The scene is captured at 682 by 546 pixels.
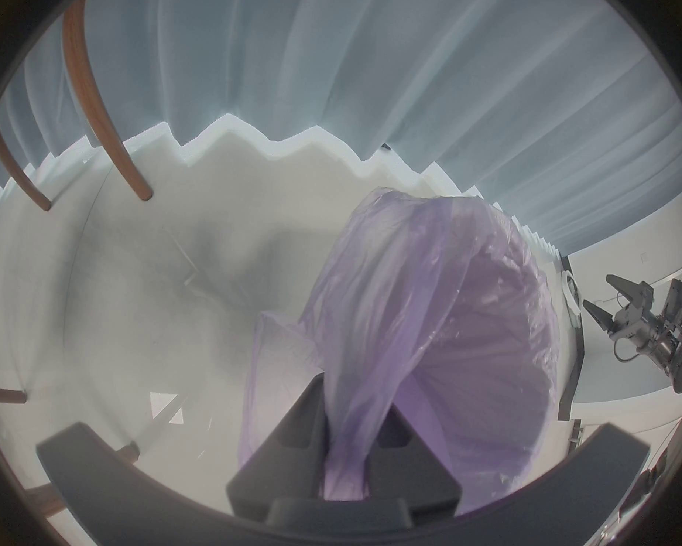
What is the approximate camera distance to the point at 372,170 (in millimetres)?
450

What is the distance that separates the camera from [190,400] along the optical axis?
18.8cm

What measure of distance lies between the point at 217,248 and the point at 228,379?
0.639 ft

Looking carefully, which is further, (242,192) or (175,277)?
(242,192)

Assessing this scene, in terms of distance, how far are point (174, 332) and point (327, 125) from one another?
1.677ft

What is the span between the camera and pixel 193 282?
239mm

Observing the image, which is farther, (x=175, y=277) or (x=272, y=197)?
(x=272, y=197)

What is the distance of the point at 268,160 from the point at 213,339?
349 mm

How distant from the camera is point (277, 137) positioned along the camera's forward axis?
338 mm

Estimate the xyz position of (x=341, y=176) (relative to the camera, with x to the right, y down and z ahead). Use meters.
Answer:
(0.000, -0.219, 0.404)

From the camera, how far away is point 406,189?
18.99 inches

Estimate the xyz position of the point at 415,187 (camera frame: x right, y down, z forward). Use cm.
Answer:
(21.2, -24.2, 49.6)

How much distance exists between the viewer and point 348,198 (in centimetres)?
39.2

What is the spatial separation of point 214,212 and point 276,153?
0.191 m

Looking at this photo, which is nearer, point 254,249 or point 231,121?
point 254,249

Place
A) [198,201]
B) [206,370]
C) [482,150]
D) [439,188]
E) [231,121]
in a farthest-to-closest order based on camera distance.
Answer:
1. [439,188]
2. [482,150]
3. [231,121]
4. [198,201]
5. [206,370]

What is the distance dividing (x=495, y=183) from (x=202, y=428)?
38.80 inches

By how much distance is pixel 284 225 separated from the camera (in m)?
0.320

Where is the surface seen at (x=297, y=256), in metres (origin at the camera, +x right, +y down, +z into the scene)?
(-0.072, -0.027, 0.313)

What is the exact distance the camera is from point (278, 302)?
0.279 m

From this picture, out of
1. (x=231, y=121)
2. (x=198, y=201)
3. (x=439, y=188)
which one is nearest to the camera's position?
(x=198, y=201)

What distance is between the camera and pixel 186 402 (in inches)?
7.23

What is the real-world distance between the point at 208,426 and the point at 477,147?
82.2 centimetres
